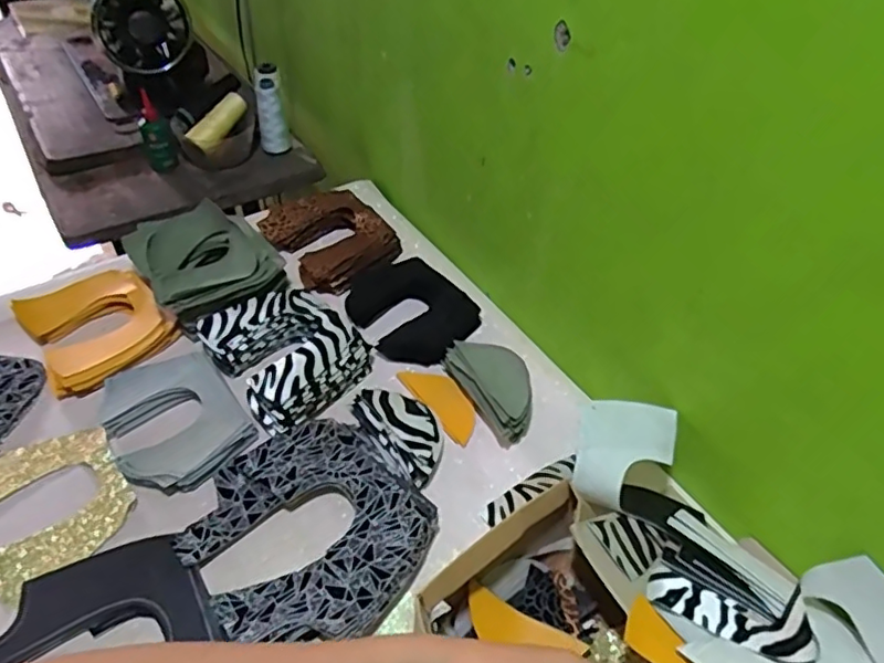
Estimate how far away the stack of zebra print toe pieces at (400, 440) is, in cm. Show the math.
Edges: (361, 389), (435, 472)
Actual size ≈ 11.3 cm
Apparent size = sqrt((435 - 361)^2 + (472 - 389)^2) = 111 px
Focal length ≈ 630 px
Distance from the camera = focal length * actual size / apparent size = 630 * 11.3 / 111 = 64.1 cm
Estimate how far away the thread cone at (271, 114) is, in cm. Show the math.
Edges: (267, 62), (277, 155)
Actual size ≈ 15.0 cm
Apparent size = sqrt((277 - 267)^2 + (155 - 62)^2) = 94 px
Distance from the camera = focal length * actual size / apparent size = 630 * 15.0 / 94 = 100.5 cm
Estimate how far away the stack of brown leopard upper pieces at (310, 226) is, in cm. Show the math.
Edges: (280, 203), (347, 288)
Actual size ≈ 14.5 cm
Apparent size = sqrt((347 - 280)^2 + (288 - 203)^2) = 108 px
Distance from the camera = focal length * actual size / apparent size = 630 * 14.5 / 108 = 84.6 cm
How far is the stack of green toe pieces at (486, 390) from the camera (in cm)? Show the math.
Edges: (456, 342), (525, 435)
Actual size ≈ 12.6 cm
Apparent size = sqrt((525 - 456)^2 + (435 - 342)^2) = 116 px
Distance from the camera = focal length * actual size / apparent size = 630 * 12.6 / 116 = 68.4 cm
